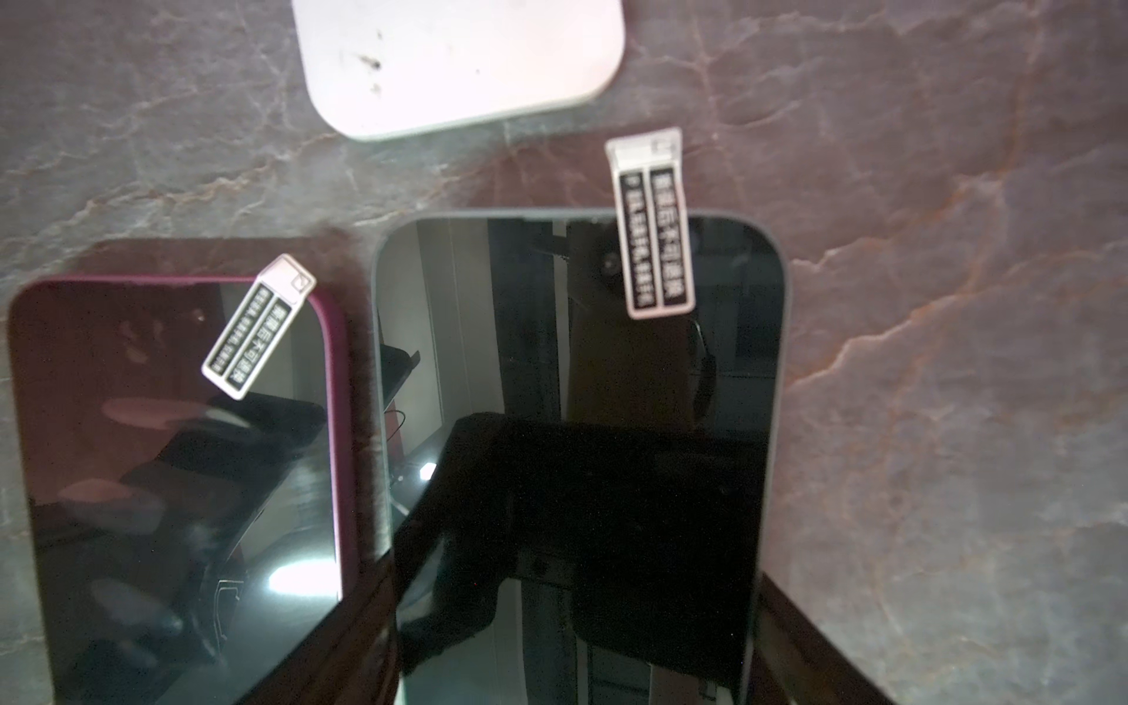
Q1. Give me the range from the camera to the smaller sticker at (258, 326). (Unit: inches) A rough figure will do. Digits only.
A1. 3

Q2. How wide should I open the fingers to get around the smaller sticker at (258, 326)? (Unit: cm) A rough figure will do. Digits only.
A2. 1

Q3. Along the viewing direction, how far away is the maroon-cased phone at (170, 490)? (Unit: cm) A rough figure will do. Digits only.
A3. 9

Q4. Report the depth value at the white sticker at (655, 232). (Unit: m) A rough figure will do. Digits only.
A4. 0.08

